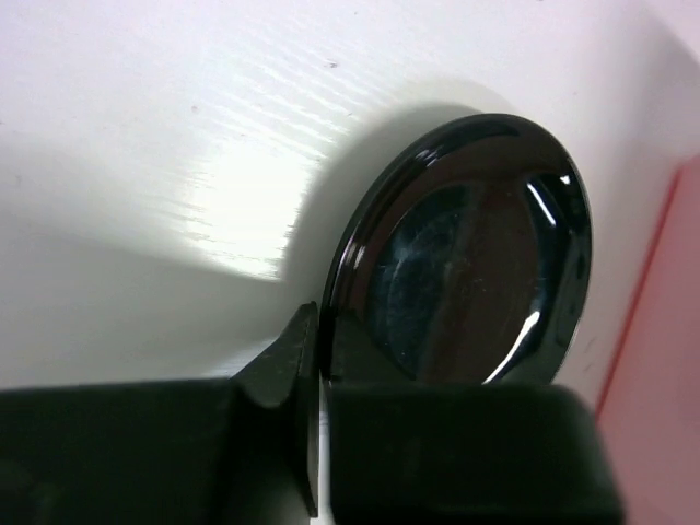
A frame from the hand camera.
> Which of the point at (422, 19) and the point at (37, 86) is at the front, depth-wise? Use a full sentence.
Between the point at (422, 19) and the point at (37, 86), the one closer to the camera is the point at (37, 86).
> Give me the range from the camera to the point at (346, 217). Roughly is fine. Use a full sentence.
The range from the camera to the point at (346, 217) is 0.15 m.
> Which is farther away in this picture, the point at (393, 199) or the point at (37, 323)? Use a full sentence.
Between the point at (37, 323) and the point at (393, 199), the one that lies farther from the camera is the point at (393, 199).
